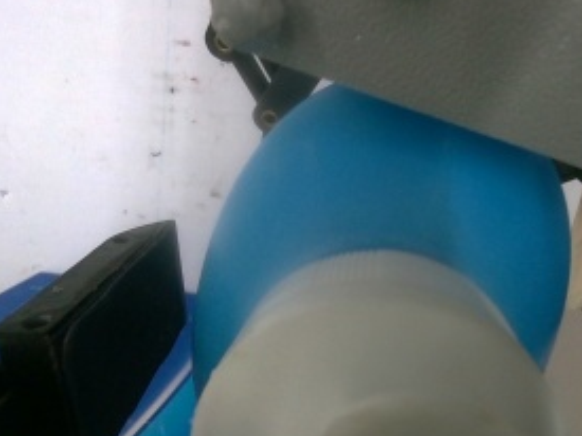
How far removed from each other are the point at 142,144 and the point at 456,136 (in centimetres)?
29.4

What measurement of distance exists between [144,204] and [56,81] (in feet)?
0.333

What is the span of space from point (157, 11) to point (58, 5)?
0.216 ft

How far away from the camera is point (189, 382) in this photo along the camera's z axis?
0.258 meters

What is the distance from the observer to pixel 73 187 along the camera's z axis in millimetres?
353

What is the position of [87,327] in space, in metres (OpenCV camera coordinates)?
(-0.035, 0.019, 0.085)

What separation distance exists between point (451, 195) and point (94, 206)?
0.326 m

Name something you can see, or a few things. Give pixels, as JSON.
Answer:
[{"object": "white cap", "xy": [371, 377]}]

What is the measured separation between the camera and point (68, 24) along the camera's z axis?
0.320 meters

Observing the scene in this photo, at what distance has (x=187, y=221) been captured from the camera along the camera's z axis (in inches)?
13.77

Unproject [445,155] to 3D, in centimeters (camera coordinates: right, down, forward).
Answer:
(2.7, -1.1, 7.7)

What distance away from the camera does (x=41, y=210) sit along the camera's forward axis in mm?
362

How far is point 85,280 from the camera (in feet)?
0.310

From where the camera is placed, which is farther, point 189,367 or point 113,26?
point 113,26

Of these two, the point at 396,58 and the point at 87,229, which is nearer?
the point at 396,58

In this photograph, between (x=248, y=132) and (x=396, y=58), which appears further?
(x=248, y=132)

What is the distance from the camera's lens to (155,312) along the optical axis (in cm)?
10.9

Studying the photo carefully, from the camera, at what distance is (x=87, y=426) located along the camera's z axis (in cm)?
8.6
